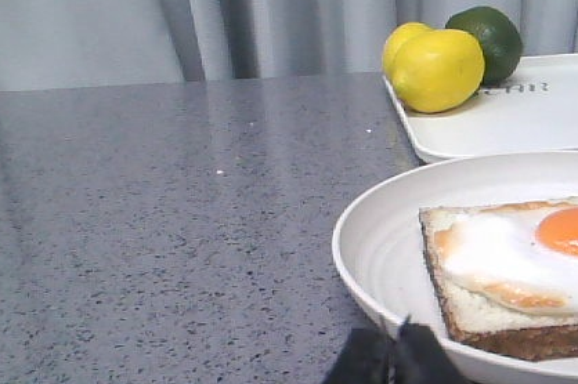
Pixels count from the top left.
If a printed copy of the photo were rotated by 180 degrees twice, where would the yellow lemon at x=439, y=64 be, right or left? Right
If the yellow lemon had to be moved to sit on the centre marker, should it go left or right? Left
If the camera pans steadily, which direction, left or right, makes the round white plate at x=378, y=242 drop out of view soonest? Left
